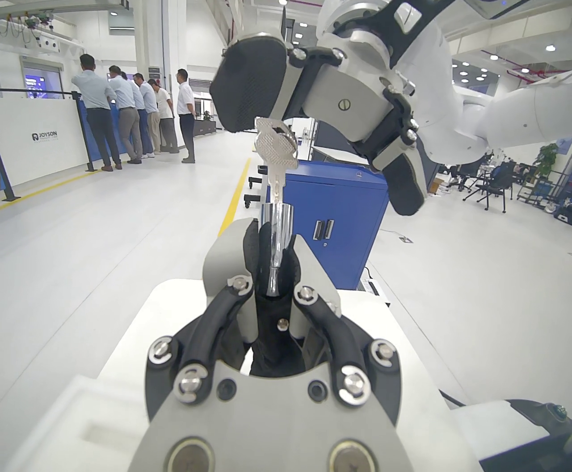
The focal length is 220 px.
Prompt: Along the optical axis, what's the offset from the spot at x=334, y=208 to the spot at x=153, y=255?
1: 3.7 feet
2: 1.0 feet
3: 1.9 feet
Response: 3

Prompt: Determine whether the spot at x=425, y=305 is positioned at a distance of less than 7 feet from the camera.
1: No
2: Yes
Response: 2

Prompt: Of the spot at x=73, y=51 and the white partition at x=45, y=137, which is a longer way from the camera?
1: the spot at x=73, y=51
2: the white partition at x=45, y=137
Response: 1

Prompt: Not the pixel distance, the real one: how far is the white partition at x=45, y=137 from the spot at x=153, y=255?
1: 2.1 feet
2: 8.7 feet
3: 1.1 feet
4: 4.3 feet
Response: 2

Prompt: Is the spot at x=189, y=226 nearer to the point the photo was taken from than the spot at x=236, y=292?
1: Yes
2: No
Response: 2

Prompt: So how far away from us is the spot at x=93, y=444 in this picture?
1: 0.8 feet
2: 1.2 feet
Response: 1

Prompt: What is the distance between the spot at x=334, y=208 and the spot at x=189, y=226, measured point to point?
1: 8.6 feet
2: 5.1 feet
Response: 2

Prompt: Give the 3D distance separating the spot at x=93, y=444 and the spot at x=73, y=51.
1: 24.9 feet
2: 54.0 feet
3: 11.5 feet
4: 116.9 feet
Response: 1

